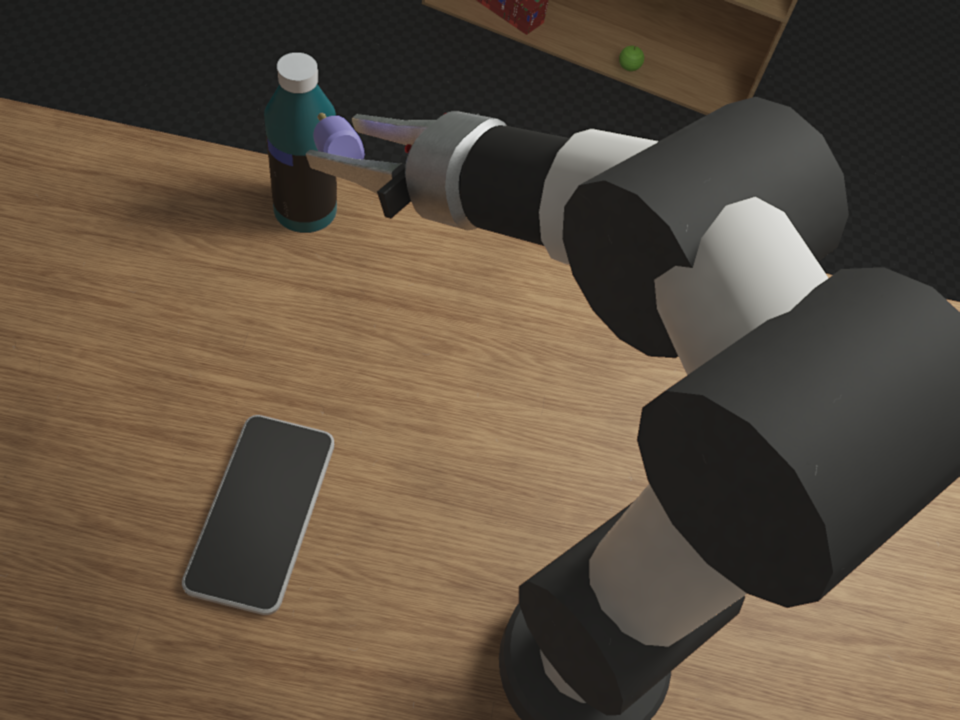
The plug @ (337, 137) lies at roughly 58cm from the camera.
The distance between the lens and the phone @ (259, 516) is 74cm.
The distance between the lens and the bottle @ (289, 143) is 79cm.
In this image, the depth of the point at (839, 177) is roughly 45cm.
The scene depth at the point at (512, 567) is 75cm.
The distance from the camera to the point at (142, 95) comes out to 217cm.
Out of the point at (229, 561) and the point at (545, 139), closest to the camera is the point at (545, 139).
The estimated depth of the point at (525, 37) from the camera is 240cm.
